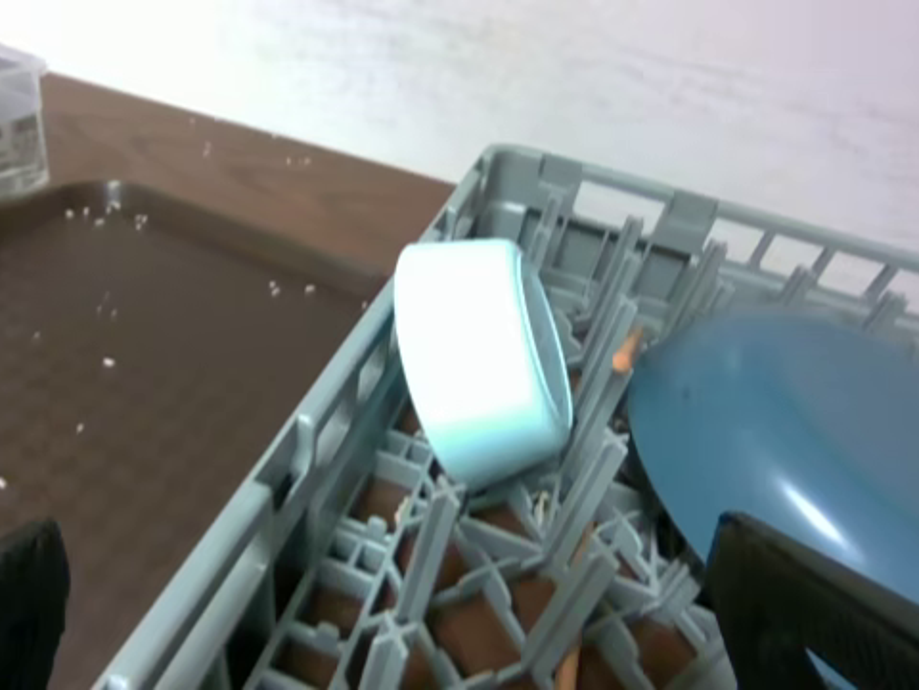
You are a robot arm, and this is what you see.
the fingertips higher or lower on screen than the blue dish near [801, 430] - lower
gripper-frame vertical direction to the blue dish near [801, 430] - down
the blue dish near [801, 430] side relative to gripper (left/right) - right
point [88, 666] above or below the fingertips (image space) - below
